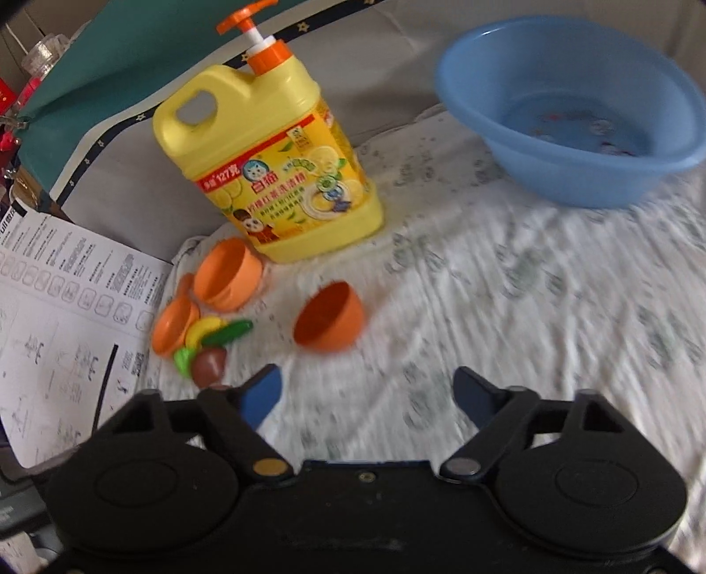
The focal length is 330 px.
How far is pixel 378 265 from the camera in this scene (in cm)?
31.1

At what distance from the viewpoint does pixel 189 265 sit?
0.478 meters

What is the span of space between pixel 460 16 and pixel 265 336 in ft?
1.410

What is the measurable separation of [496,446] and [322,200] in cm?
27.2

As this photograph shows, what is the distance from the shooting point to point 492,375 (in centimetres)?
21.9

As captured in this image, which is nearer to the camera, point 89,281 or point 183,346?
point 183,346

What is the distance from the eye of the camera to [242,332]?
343 millimetres

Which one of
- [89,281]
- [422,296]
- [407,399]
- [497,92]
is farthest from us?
[89,281]

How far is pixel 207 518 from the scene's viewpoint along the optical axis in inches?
1.55

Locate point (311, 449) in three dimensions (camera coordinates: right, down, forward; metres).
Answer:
(-0.045, 0.130, 0.247)

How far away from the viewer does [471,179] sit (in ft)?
1.028

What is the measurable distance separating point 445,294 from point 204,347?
0.267 meters

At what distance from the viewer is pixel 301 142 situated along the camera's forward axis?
24.6 cm

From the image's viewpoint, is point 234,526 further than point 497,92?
No

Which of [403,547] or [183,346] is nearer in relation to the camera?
[403,547]

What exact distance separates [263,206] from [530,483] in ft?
0.996

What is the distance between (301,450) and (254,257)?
0.235 m

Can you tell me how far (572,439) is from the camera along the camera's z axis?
0.188 feet

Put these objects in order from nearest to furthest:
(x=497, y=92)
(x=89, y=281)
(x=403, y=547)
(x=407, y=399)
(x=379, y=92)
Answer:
(x=403, y=547), (x=407, y=399), (x=497, y=92), (x=379, y=92), (x=89, y=281)

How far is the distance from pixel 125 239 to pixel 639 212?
818mm

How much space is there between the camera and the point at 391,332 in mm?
272

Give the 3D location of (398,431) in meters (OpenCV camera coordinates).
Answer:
(0.024, 0.103, 0.228)

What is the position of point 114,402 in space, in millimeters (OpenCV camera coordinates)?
(-407, 178, 395)
